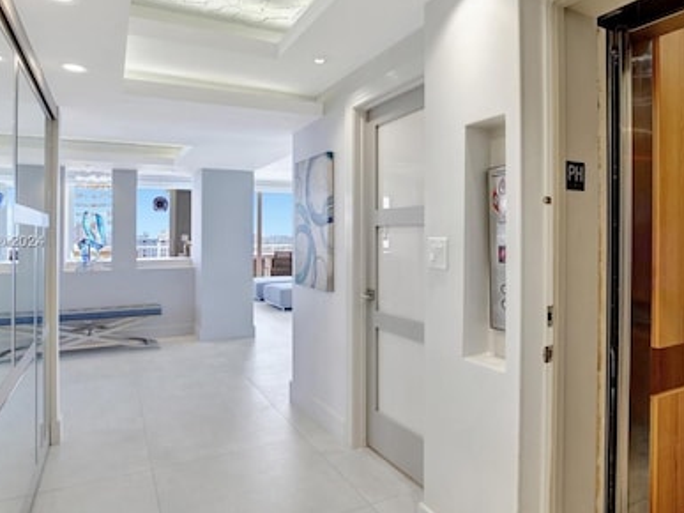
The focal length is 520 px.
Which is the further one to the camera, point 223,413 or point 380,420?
point 223,413

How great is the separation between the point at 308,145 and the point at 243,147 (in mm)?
1452

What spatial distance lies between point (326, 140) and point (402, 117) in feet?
3.00

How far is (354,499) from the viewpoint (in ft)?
8.89

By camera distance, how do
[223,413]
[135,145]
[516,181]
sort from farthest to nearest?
[135,145] → [223,413] → [516,181]

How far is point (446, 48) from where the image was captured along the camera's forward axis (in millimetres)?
2102

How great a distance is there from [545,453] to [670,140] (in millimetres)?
1352

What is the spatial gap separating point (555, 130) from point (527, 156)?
14 cm

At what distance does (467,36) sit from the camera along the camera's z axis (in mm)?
1976

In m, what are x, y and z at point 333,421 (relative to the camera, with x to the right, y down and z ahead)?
(-0.05, 1.12, 3.60)

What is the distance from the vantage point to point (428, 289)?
2.28m

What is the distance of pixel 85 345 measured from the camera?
6223 mm

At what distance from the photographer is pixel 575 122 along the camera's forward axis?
5.94ft

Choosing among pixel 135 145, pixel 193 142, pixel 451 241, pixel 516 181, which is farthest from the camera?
pixel 135 145

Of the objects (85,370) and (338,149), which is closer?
(338,149)

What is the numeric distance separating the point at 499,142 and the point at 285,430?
2569mm

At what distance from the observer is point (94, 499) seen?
282 centimetres

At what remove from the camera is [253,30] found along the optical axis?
3.08 metres

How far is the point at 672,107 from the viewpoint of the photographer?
2.04m

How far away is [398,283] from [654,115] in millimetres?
1560

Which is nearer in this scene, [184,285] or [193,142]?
[193,142]

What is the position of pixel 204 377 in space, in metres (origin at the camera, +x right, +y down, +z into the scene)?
(-1.31, 1.16, 5.18)

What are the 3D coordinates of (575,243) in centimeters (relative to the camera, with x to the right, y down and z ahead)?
(85, -5, 183)
